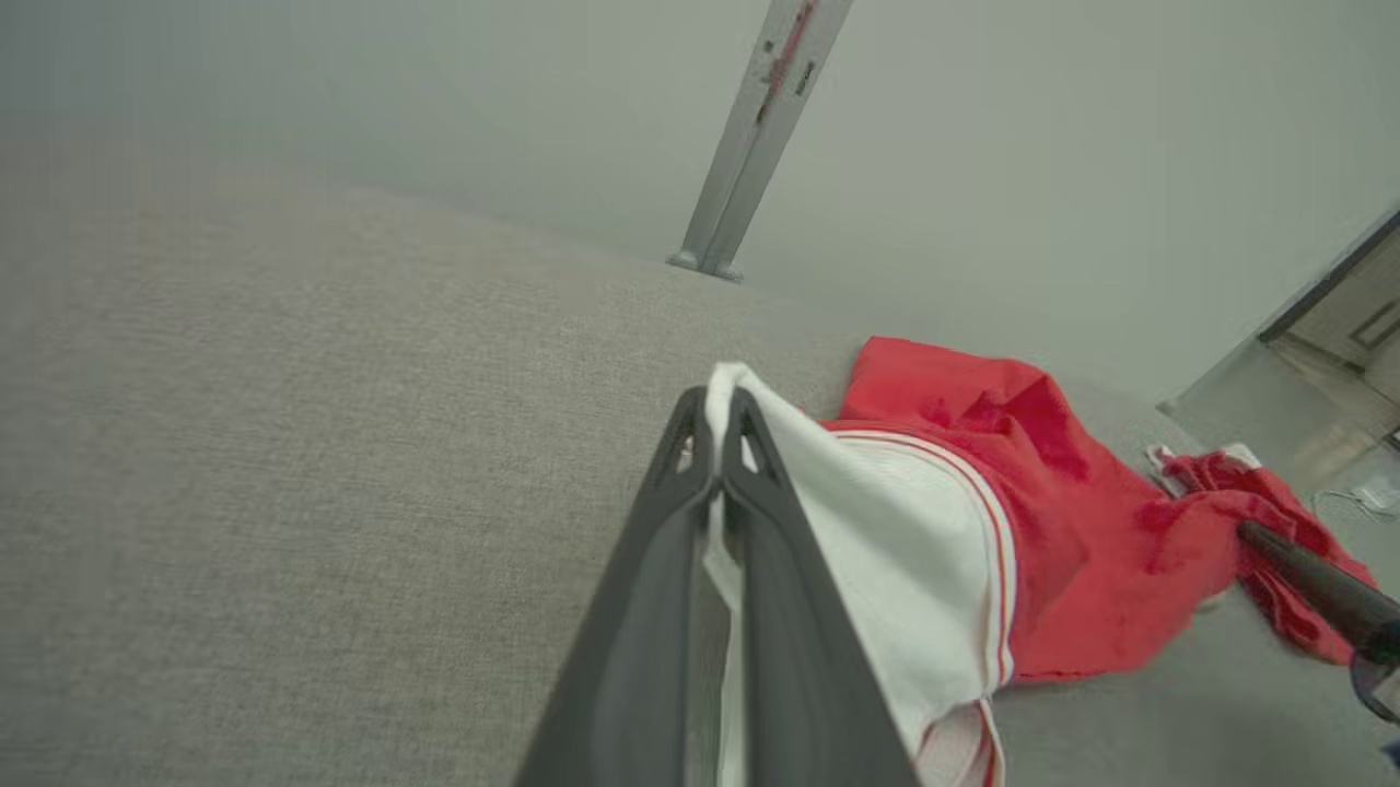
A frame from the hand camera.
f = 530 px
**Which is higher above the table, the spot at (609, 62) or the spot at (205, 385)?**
The spot at (609, 62).

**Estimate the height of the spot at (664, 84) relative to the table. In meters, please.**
0.040m.

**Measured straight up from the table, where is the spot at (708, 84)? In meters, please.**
0.054m.

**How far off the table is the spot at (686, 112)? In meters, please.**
0.020m.

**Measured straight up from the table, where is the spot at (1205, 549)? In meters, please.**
0.035m.

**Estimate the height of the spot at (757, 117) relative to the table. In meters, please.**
0.037m.

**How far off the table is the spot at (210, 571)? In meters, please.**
0.000m.

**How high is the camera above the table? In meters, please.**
0.183m.

